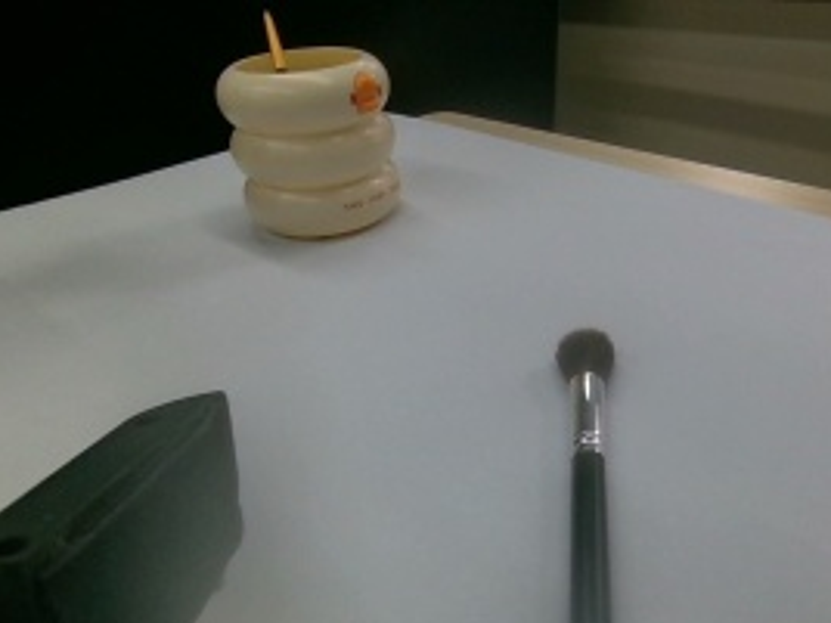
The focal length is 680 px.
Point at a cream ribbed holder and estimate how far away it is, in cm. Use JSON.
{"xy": [311, 125], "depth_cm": 38.1}
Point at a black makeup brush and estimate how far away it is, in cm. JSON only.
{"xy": [587, 345], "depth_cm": 28.1}
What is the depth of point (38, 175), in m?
0.804
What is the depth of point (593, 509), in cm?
21.4
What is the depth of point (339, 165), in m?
0.399
